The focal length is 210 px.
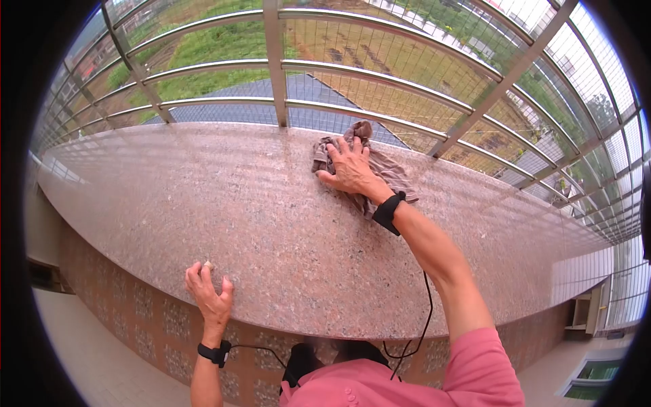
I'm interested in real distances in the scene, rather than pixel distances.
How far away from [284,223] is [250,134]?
0.26 m

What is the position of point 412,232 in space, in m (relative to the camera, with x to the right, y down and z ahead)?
(0.116, 0.032, 0.324)

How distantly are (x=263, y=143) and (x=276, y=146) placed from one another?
3.6 cm

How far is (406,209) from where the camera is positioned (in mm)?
339

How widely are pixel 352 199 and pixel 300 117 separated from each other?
255mm

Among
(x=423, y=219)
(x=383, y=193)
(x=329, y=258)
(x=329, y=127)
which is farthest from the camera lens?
(x=329, y=127)

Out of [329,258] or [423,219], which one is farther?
[329,258]

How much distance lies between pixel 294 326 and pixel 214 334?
0.545ft

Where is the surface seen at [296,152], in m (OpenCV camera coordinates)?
(-0.105, -0.141, 0.470)

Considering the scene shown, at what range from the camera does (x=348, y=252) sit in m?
0.42

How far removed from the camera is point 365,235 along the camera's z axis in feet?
1.44

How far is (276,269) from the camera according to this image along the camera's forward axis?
0.39 metres

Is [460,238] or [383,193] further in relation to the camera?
[460,238]

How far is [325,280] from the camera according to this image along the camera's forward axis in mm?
402

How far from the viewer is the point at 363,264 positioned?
0.42 meters

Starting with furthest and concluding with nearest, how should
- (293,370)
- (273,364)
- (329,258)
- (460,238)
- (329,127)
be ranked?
(273,364) > (293,370) > (329,127) > (460,238) > (329,258)

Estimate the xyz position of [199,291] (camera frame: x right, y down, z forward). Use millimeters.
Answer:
(-273, 152, 315)

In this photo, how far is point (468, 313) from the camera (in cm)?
20.3

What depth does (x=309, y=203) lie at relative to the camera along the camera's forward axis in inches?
17.35

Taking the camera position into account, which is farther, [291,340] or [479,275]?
[291,340]

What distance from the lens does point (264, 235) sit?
0.41 m

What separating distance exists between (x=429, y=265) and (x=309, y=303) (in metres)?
0.24

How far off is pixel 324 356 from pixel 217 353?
0.96 m
